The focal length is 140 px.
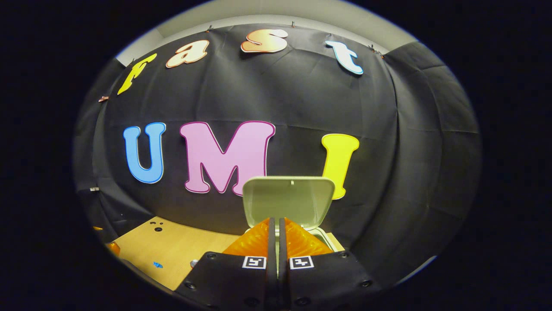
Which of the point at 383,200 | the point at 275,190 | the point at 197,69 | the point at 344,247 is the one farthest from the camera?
the point at 344,247

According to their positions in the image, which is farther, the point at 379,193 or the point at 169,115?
the point at 379,193

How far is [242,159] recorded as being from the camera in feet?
1.491

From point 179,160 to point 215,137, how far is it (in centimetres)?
18.5

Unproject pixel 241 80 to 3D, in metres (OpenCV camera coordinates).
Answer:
(-0.124, -0.320, 0.399)

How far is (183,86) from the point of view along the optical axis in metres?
0.368

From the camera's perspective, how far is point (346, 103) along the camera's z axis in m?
0.444

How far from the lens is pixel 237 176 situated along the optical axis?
468 millimetres

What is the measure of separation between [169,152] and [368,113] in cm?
83.4

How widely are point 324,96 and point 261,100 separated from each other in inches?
9.03

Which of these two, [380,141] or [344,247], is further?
[344,247]

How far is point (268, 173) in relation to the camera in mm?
477

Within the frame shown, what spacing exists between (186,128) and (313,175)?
506 millimetres

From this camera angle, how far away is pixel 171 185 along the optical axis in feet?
1.500

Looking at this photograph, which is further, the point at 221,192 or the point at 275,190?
the point at 221,192

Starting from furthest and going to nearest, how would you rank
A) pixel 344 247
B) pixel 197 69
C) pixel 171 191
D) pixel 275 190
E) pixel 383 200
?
1. pixel 344 247
2. pixel 383 200
3. pixel 171 191
4. pixel 197 69
5. pixel 275 190

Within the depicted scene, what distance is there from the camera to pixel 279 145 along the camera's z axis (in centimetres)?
45.8

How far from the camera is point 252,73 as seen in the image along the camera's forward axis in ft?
1.307

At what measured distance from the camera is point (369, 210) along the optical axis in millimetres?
550

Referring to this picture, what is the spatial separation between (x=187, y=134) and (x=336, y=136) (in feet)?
1.765

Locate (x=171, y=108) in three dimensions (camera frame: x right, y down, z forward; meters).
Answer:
(-0.405, -0.228, 0.381)

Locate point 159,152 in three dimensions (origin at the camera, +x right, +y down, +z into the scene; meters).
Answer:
(-0.476, -0.034, 0.407)

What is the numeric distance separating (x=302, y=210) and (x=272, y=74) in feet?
1.623
